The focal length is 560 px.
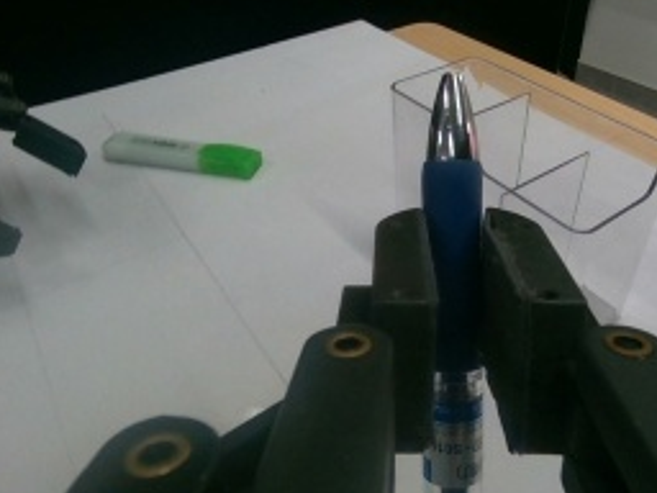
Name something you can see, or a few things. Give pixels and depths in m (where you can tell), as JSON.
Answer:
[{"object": "clear divided holder", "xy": [578, 181]}, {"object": "blue pen", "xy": [452, 193], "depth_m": 0.091}]

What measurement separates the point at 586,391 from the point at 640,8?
1891 mm

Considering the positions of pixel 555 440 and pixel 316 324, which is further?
pixel 316 324

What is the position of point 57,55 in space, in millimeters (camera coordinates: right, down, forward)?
(-530, -381, 1171)

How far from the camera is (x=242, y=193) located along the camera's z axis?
39.2 centimetres

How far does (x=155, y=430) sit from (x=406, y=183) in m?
0.256

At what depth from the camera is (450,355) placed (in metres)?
0.096

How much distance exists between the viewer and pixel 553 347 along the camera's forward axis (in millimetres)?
70

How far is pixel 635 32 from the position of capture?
1595 millimetres

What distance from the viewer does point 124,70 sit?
4.097ft

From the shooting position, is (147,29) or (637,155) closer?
(637,155)

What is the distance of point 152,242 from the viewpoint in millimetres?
362

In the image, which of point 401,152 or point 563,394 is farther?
point 401,152

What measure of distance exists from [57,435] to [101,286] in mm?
94

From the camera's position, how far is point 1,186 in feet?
1.395

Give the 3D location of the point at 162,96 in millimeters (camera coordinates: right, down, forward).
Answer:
(-145, -135, 517)

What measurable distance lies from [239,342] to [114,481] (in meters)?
0.241

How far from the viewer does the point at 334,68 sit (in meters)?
0.536
